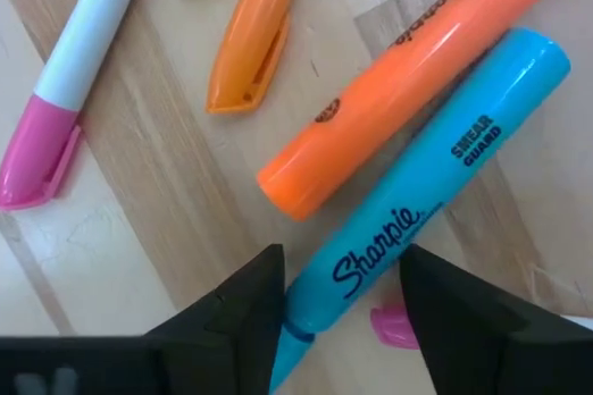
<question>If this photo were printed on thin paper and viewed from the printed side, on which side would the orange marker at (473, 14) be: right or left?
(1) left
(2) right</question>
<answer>(2)</answer>
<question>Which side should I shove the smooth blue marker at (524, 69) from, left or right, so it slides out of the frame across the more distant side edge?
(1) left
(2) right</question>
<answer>(2)</answer>
